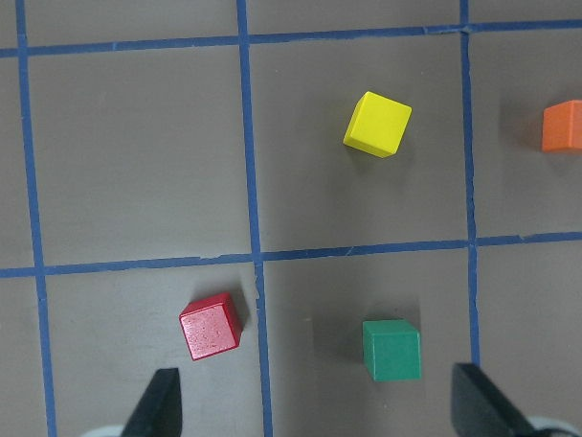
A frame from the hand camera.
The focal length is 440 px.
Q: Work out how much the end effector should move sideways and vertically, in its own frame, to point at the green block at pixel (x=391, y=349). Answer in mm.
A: right: 100, down: 109
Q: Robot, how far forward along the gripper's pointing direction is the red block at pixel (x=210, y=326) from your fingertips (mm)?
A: 274
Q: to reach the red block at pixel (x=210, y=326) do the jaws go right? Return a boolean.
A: False
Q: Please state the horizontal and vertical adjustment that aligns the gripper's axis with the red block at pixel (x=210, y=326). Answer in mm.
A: left: 82, down: 83
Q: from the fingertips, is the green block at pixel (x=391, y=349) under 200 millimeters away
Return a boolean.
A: False
